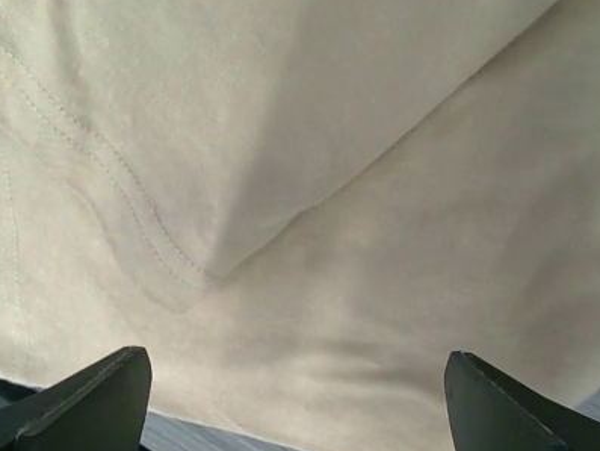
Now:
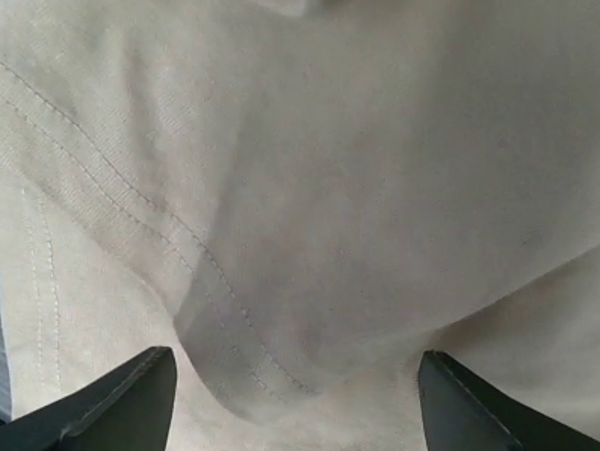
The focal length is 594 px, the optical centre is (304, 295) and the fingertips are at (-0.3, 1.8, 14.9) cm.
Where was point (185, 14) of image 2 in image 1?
out of view
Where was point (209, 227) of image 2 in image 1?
[125, 141]
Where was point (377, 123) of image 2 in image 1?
[239, 40]
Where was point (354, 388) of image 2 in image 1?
[255, 280]
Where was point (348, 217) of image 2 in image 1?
[228, 122]
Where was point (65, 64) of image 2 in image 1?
[5, 6]
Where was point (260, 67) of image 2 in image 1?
[151, 2]
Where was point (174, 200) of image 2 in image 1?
[97, 119]
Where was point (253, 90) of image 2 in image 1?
[146, 20]
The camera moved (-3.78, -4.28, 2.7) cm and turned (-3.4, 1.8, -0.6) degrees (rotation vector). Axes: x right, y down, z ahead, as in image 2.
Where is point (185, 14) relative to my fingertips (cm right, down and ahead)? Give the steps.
Same point in image 1: out of view, so can't triangulate
Estimated depth ≈ 13.5 cm
Right of the camera = (x - centre x) * depth / focal length = (185 - 304) * 13.5 / 594 = -2.7 cm
Down from the camera = (y - centre y) * depth / focal length = (14 - 295) * 13.5 / 594 = -6.4 cm
Offset = (right, down, depth) - fingertips = (-2.7, -6.4, 13.5) - (-0.3, 1.8, 14.9) = (-2.4, -8.2, -1.4) cm
Would the fingertips close on that exact spot? no
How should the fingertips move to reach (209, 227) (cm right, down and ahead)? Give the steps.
Same point in image 1: (125, 141)
Lens distortion: small
With the camera's turn undone = (125, 141) rotated by (3.4, -1.8, 0.6) degrees = (103, 99)
Shift in y = 99 - 227 = -128 px
Pixels from centre = 99 - 295 = -196 px
Depth = (focal length * move down - pixels from centre * move ahead) / shift = (594 * (-4.28) - (-196) * 2.7) / (-128) = (-2542.32 - (-529.2)) / (-128) = -2013.12 / (-128) = 15.7 cm
Right of the camera = (x - centre x) * depth / focal length = (209 - 304) * 15.7 / 594 = -2.5 cm
Down from the camera = (y - centre y) * depth / focal length = (227 - 295) * 15.7 / 594 = -1.8 cm
Offset = (right, down, depth) - fingertips = (-2.5, -1.8, 15.7) - (-0.3, 1.8, 14.9) = (-2.2, -3.6, 0.8) cm
Would the fingertips close on that exact spot? no
